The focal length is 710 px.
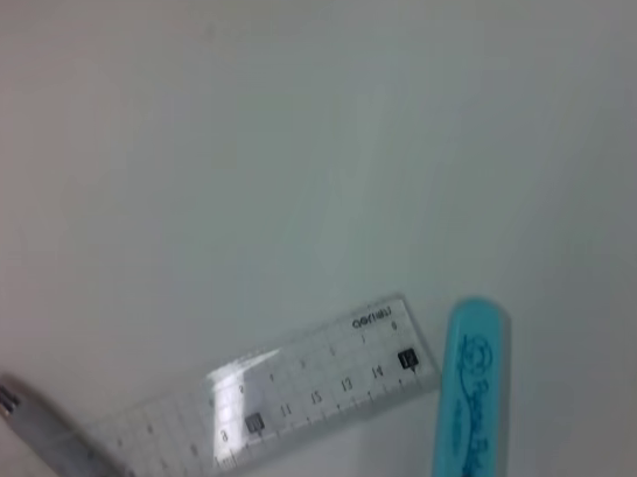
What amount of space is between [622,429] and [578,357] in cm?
2.5

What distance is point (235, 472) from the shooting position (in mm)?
228

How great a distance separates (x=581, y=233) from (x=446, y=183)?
0.137 ft

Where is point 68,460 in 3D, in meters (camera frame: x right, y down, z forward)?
(-0.081, 0.072, 0.232)

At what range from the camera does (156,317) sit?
0.745 ft

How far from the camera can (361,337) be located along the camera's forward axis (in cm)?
22.0

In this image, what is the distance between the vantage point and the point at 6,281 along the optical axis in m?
0.23

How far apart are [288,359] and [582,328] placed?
89mm

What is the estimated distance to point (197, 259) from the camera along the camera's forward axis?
8.83 inches

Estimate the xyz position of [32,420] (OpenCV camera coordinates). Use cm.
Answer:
(-9.3, 5.9, 23.3)

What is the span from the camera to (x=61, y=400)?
0.23 metres

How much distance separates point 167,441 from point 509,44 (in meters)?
0.16

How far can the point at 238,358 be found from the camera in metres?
0.23

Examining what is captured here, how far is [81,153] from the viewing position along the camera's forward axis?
0.23 m

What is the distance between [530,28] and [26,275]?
0.572 ft

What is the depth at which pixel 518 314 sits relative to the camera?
21.6 cm

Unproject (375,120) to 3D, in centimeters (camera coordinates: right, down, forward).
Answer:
(1.7, -3.6, 21.6)

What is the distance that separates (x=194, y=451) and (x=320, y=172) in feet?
0.32
